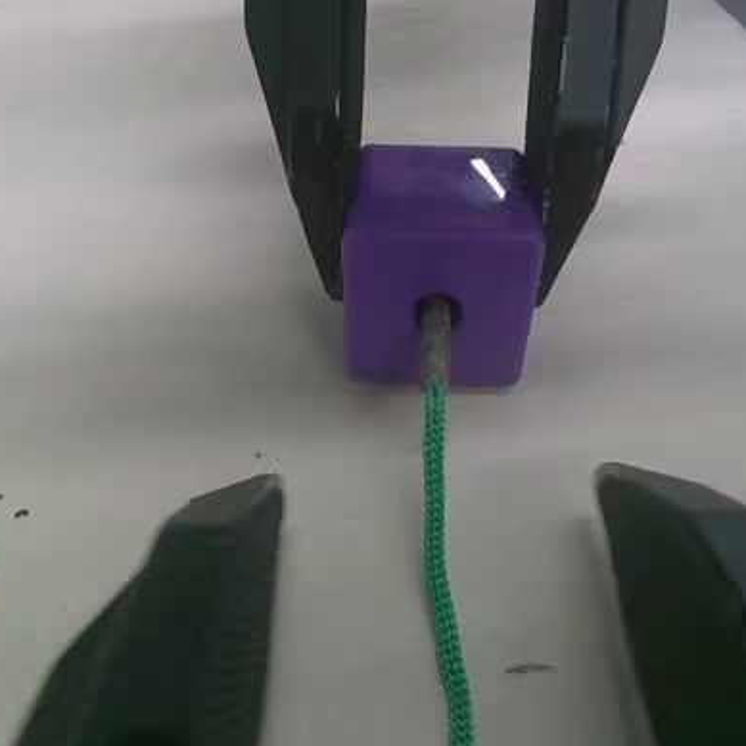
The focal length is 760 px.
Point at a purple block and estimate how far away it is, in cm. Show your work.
Pixel: (443, 221)
Opposite edges: (341, 262), (539, 270)
Apparent size = √((539 − 341)² + (270 − 262)²) = 198 px
True size ≈ 2.8 cm
Distance from the camera = focal length × true size / apparent size = 760 × 2.8 / 198 = 10.7 cm
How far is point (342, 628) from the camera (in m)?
0.10
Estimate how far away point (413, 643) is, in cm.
9.6
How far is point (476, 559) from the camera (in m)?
0.10
